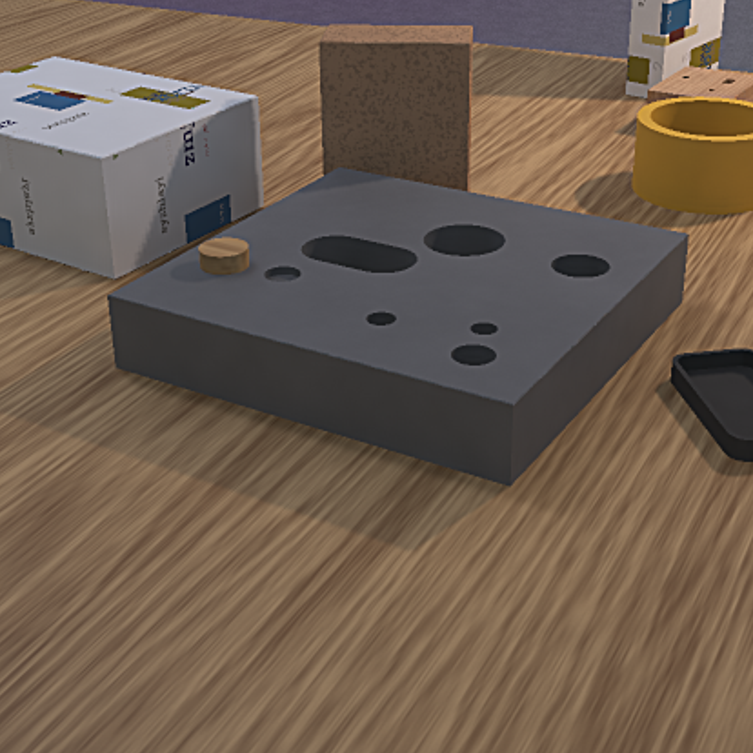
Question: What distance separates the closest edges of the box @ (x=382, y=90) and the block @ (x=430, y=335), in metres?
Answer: 0.006

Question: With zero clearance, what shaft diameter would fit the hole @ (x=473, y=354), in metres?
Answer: 0.020

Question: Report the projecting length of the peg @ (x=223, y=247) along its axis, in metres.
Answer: 0.010

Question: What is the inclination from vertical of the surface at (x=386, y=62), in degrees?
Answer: 0

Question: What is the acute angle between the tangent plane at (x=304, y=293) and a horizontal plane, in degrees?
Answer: 0

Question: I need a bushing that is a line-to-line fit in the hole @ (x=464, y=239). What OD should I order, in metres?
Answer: 0.043

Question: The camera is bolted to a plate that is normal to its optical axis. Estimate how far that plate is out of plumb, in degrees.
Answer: 28

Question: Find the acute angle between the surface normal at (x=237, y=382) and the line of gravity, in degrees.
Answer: 90

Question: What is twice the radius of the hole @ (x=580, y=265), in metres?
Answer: 0.029

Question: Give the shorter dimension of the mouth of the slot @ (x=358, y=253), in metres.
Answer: 0.035

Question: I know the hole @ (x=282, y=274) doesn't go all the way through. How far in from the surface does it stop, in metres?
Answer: 0.004

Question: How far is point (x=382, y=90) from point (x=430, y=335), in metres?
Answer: 0.239

